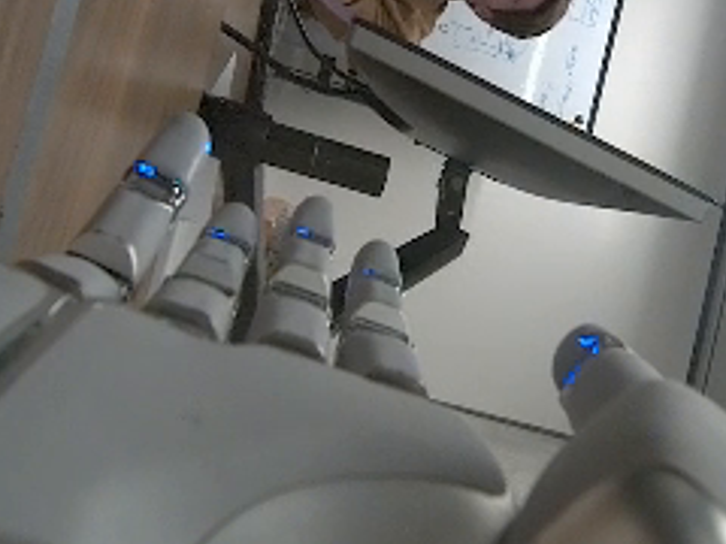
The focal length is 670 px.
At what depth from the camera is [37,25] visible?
0.758 ft

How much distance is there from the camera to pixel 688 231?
2.28 metres

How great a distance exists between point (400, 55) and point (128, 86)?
0.29m

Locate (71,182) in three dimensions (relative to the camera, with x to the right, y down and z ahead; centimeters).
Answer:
(-12.8, -3.9, 30.6)

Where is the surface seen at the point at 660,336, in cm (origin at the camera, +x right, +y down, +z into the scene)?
(105.4, 20.2, 232.3)

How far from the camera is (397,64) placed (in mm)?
574

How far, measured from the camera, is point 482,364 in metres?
2.32

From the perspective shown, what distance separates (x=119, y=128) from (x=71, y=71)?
3.10 inches

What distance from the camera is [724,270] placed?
87.47 inches

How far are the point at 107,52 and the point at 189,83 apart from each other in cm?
16.2

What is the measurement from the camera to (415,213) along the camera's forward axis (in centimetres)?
223.6

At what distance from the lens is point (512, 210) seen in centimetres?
224.6

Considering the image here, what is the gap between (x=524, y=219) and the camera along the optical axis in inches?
88.68

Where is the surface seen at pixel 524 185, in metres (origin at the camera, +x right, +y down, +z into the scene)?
(0.178, -0.089, 0.714)

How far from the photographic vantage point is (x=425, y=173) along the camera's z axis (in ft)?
7.29
